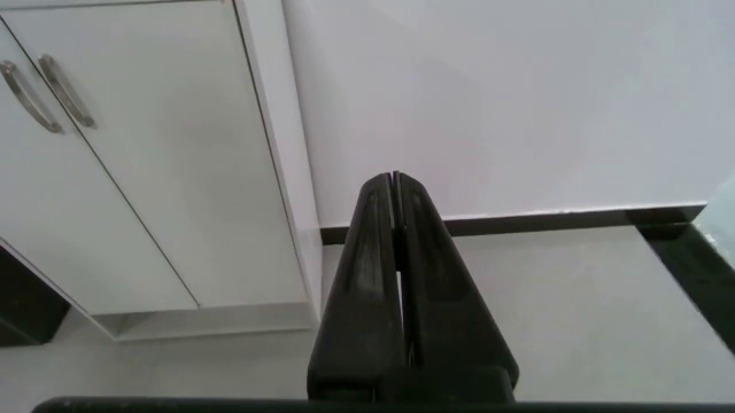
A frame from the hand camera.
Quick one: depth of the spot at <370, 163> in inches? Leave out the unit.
43.0
